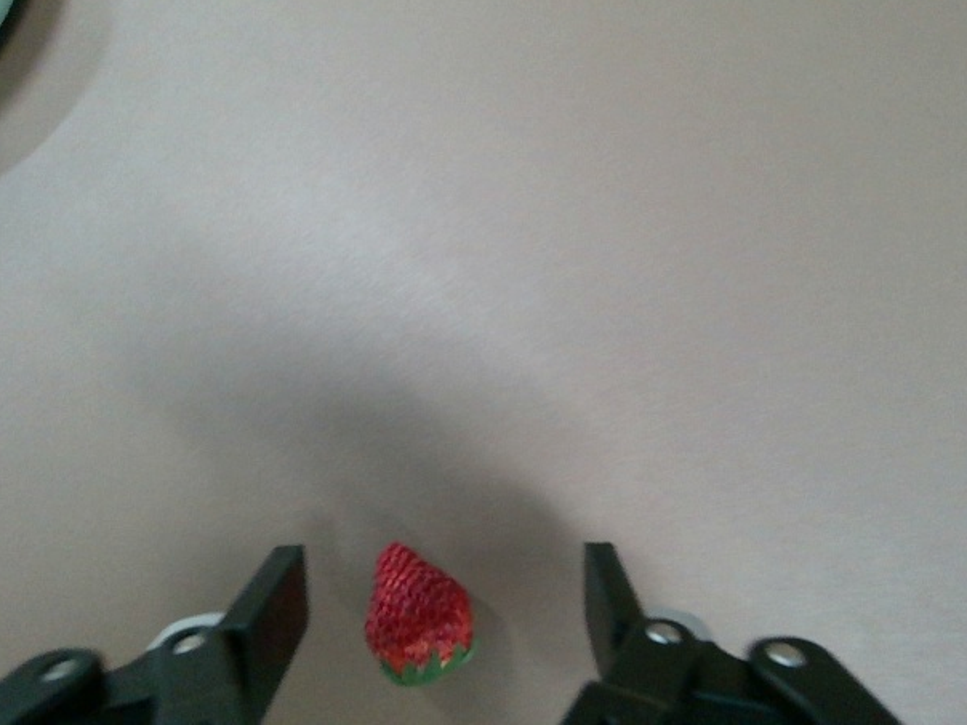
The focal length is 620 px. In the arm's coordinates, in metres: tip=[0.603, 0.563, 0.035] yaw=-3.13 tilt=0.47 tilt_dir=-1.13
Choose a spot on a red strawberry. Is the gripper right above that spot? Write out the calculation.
Red strawberry: pixel (420, 612)
Spot straight below the gripper: (470, 564)
Gap right in the image ≈ -0.010 m
Gap up in the image ≈ -0.013 m
Image right, in the arm's axes = (cos(yaw), sin(yaw)) = (cos(-3.13), sin(-3.13)) = (-1.000, -0.012)
Image up, in the arm's axes = (-sin(yaw), cos(yaw)) = (0.012, -1.000)
Move = gap right × image right + gap up × image up = -0.010 × (-1.000, -0.012) + (-0.013) × (0.012, -1.000) = (0.010, 0.013) m
Target = tip + move = (0.603, 0.563) + (0.010, 0.013) = (0.613, 0.576) m
Length of the move = √(0.010² + 0.013²) = 0.016 m
Lined up (within 0.02 m)? 0.016 < 0.02, so yes
